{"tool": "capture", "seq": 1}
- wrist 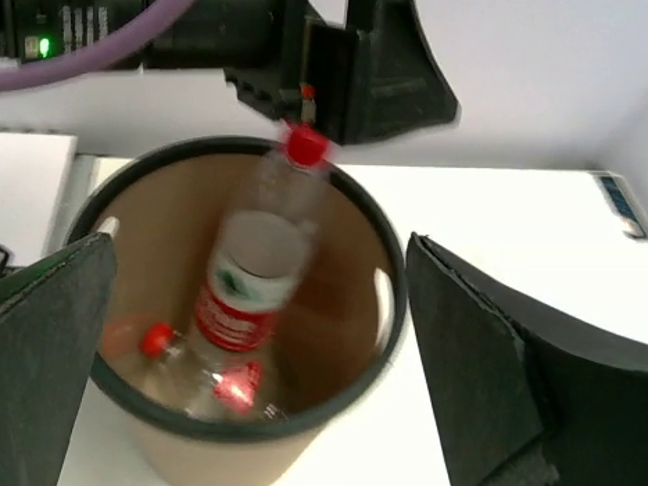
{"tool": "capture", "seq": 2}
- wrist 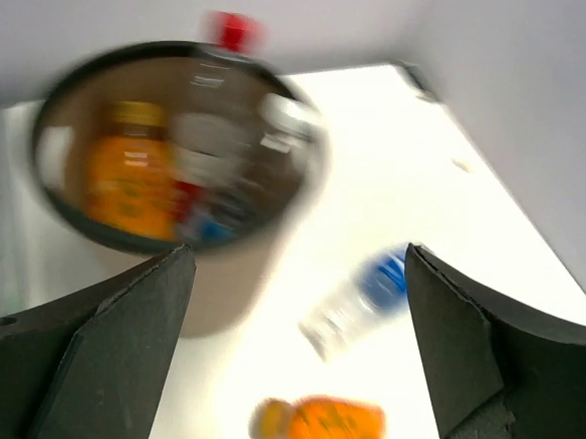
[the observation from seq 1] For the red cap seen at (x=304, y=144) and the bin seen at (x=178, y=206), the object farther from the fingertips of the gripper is the bin.
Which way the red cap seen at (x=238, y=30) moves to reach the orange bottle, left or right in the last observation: left.
